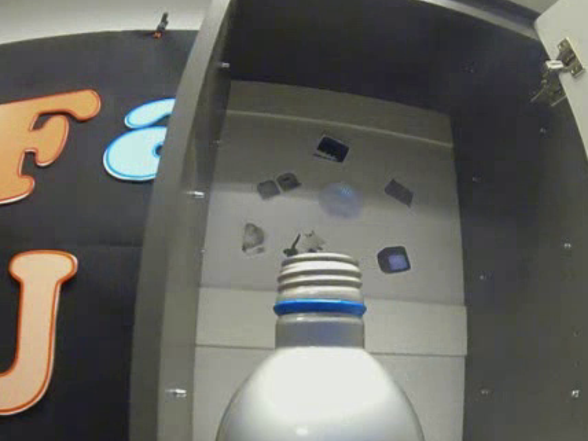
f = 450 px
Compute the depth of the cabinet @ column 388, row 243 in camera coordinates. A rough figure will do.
about 59 cm
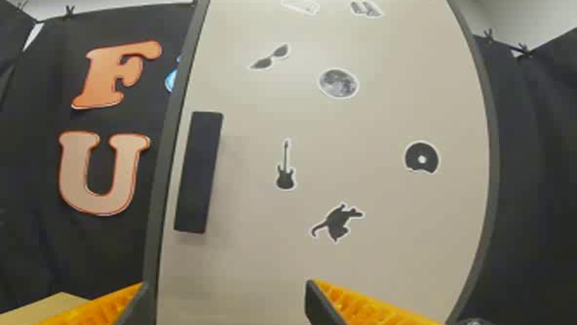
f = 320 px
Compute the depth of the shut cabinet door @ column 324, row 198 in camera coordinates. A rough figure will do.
about 28 cm
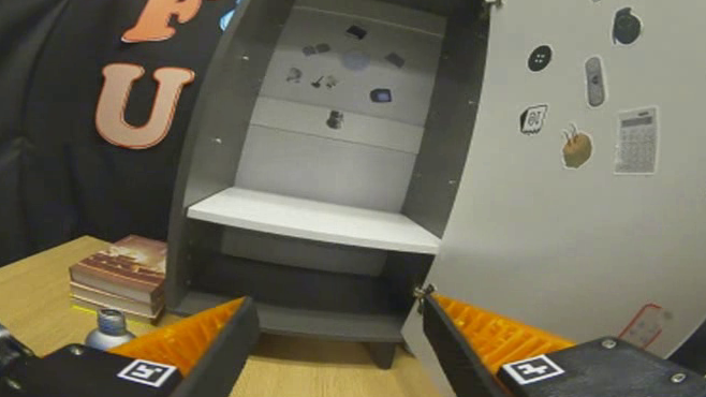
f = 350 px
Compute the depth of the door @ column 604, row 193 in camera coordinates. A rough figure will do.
about 11 cm
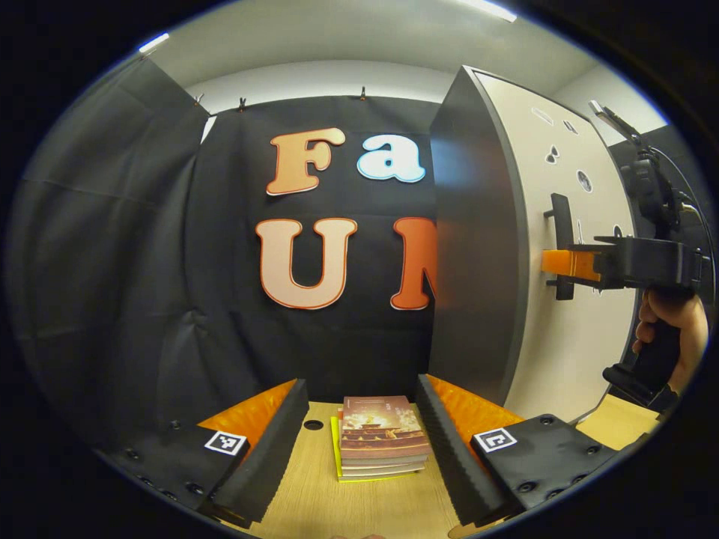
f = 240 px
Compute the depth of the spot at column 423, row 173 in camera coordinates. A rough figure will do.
about 74 cm
